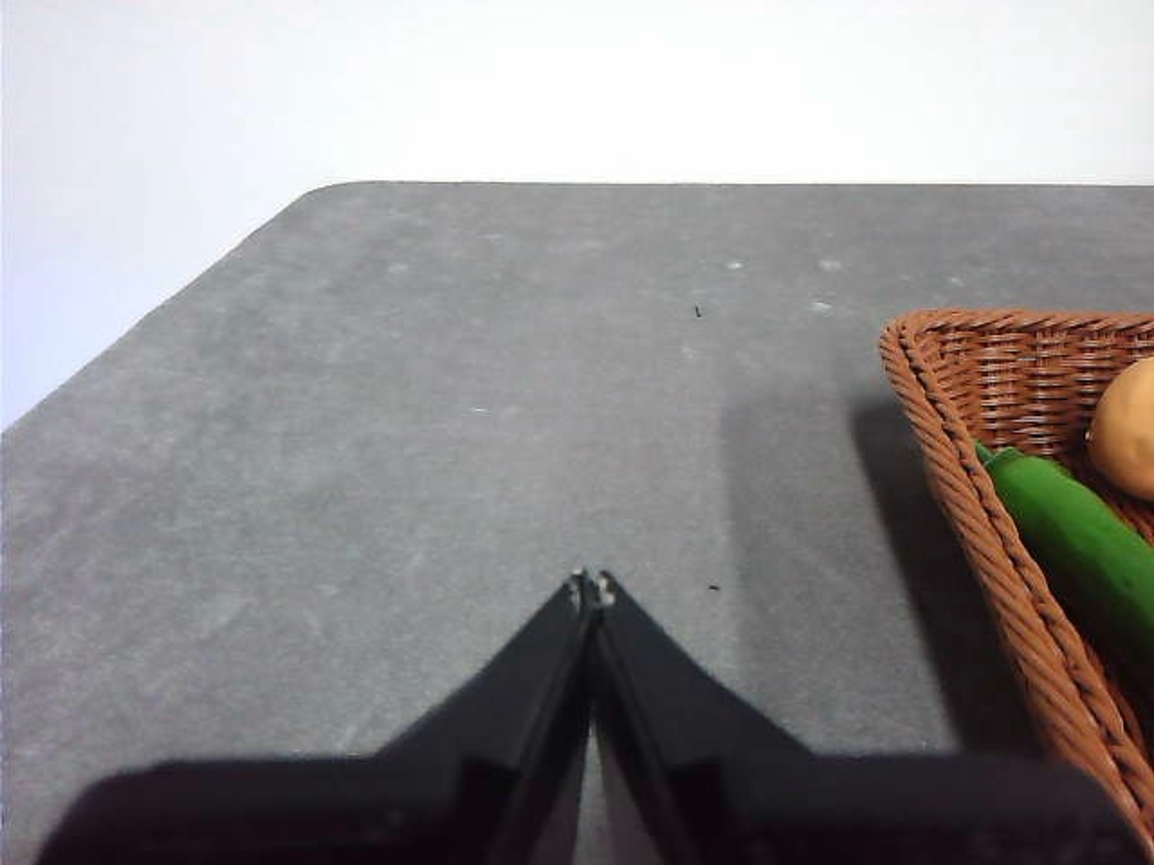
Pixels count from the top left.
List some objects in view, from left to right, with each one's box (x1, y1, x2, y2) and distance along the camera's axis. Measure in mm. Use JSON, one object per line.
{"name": "brown wicker basket", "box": [880, 310, 1154, 854], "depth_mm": 351}
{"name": "green cucumber", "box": [977, 443, 1154, 706], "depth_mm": 254}

